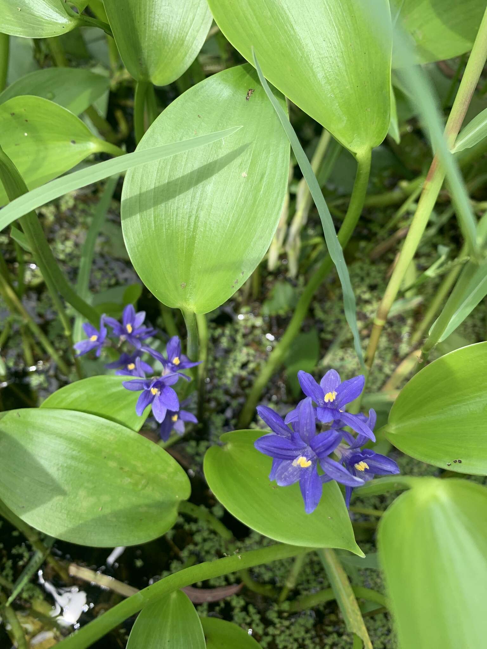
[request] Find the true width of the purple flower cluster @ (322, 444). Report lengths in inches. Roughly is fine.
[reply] 2 in
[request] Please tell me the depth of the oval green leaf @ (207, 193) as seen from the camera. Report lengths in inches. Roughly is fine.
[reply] 10 in
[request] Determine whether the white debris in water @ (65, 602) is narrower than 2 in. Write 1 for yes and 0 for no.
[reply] 1
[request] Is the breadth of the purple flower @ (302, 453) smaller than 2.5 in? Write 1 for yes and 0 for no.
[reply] 1
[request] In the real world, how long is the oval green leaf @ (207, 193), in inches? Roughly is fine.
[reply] 4 in
